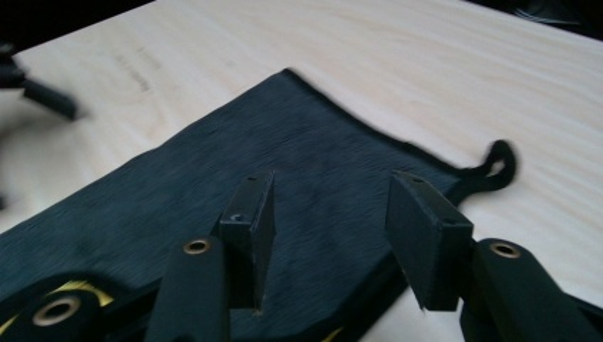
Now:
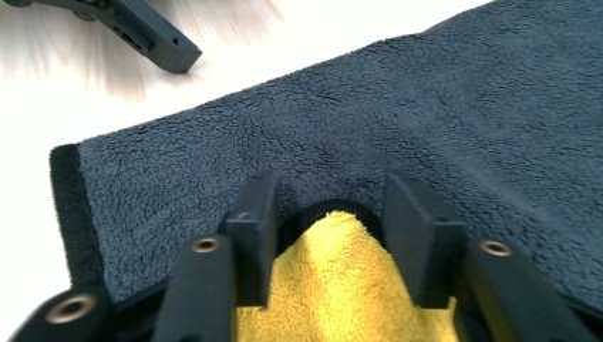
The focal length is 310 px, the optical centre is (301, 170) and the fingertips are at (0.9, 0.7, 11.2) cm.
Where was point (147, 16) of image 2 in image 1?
out of view
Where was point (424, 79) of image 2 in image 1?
[160, 177]
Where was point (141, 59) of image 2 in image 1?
out of view
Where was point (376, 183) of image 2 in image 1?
[110, 255]
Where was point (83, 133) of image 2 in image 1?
out of view
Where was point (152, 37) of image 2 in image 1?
out of view
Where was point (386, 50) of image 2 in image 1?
[134, 164]
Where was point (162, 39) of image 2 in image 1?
out of view
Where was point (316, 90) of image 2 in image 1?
[84, 203]
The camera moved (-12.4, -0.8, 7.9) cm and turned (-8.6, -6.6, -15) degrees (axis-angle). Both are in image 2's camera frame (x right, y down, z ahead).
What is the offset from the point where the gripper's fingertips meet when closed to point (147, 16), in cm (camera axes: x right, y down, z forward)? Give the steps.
In image 1: out of view, so can't triangulate
Depth ≈ 13.1 cm
Right of the camera = (x - centre x) * depth / focal length = (147 - 301) * 13.1 / 310 = -6.5 cm
Down from the camera = (y - centre y) * depth / focal length = (16 - 170) * 13.1 / 310 = -6.5 cm
Offset = (right, down, depth) - fingertips = (-6.5, -6.5, 13.1) - (0.9, 0.7, 11.2) = (-7.4, -7.2, 1.9) cm
Is that point where the fingertips would close? no
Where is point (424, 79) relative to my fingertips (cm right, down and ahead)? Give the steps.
In image 1: (160, 177)
Lens distortion: small
With the camera's turn undone = (160, 177) rotated by (8.6, 6.6, 15) degrees = (208, 100)
Parallax in x = 208 - 424 = -216 px
Pixels from centre = 208 - 301 = -93 px
Depth = (focal length * move right - pixels from centre * move ahead) / parallax = (310 * (-12.4) - (-93) * 7.9) / (-216) = (-3844 - (-734.7)) / (-216) = -3109.3 / (-216) = 14.4 cm
Right of the camera = (x - centre x) * depth / focal length = (424 - 301) * 14.4 / 310 = 5.7 cm
Down from the camera = (y - centre y) * depth / focal length = (79 - 170) * 14.4 / 310 = -4.2 cm
Offset = (right, down, depth) - fingertips = (5.7, -4.2, 14.4) - (0.9, 0.7, 11.2) = (4.8, -4.9, 3.2) cm
Is that point where the fingertips would close? no
